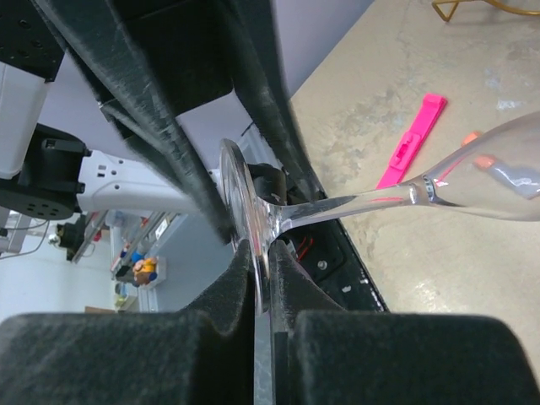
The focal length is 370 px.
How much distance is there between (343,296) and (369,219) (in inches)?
4.39

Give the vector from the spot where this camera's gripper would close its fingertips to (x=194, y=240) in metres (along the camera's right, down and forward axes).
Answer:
(-0.167, 0.069, 0.670)

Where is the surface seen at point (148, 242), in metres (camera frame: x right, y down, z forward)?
(-0.330, 0.109, 0.986)

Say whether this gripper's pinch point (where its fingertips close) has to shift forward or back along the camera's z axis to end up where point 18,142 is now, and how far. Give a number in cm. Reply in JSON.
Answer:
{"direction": "forward", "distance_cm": 17.9}

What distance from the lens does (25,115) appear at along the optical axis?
0.985 ft

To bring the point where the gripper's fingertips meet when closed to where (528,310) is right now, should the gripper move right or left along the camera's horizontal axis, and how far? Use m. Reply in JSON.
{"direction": "right", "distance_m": 0.250}

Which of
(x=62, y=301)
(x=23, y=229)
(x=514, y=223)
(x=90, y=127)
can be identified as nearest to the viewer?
(x=514, y=223)

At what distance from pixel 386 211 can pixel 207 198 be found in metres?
0.401

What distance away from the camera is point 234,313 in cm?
7.6

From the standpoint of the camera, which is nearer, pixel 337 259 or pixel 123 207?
pixel 123 207

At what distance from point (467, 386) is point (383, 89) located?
0.578 m

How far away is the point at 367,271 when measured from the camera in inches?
19.47

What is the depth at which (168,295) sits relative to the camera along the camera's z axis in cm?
83.6

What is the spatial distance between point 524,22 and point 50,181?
0.570 meters

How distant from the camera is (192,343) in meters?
0.032

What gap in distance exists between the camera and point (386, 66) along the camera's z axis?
1.840 feet

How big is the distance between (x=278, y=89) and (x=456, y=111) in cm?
40.4

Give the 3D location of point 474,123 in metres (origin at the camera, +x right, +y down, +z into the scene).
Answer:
(0.244, -0.094, 0.437)

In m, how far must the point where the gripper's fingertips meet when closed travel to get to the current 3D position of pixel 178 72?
0.086

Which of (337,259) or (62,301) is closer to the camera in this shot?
(337,259)

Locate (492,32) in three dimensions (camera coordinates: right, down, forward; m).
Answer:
(0.275, -0.210, 0.453)

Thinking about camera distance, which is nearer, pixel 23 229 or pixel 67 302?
pixel 23 229

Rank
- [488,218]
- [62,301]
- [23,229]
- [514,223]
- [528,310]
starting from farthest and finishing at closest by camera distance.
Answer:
[62,301] → [23,229] → [488,218] → [514,223] → [528,310]

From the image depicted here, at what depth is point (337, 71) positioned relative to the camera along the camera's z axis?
643mm

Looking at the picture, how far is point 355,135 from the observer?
0.570m

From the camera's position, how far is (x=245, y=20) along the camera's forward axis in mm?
129

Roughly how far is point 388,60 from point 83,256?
1465mm
